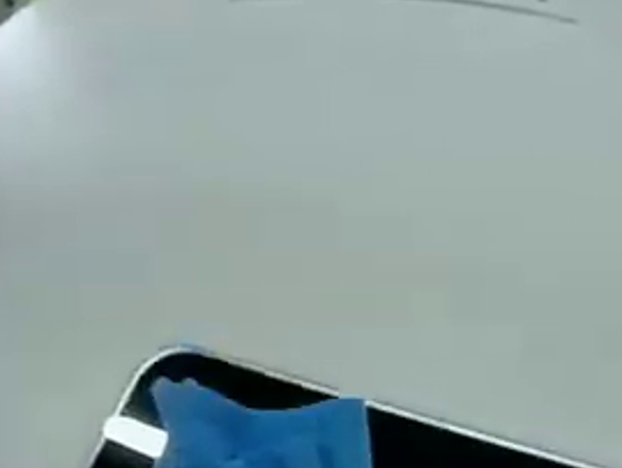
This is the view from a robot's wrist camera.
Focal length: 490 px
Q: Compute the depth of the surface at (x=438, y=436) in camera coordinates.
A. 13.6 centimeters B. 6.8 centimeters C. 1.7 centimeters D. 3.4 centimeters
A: A.
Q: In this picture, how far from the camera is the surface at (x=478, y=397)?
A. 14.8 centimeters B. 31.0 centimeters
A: A.
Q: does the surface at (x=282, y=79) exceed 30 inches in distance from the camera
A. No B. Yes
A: A.
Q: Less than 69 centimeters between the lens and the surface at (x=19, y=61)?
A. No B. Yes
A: B.
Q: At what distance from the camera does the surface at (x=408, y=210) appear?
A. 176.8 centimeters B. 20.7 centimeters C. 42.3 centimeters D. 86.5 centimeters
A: B.
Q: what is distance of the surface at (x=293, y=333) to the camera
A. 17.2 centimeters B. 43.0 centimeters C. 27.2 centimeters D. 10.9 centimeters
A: A.
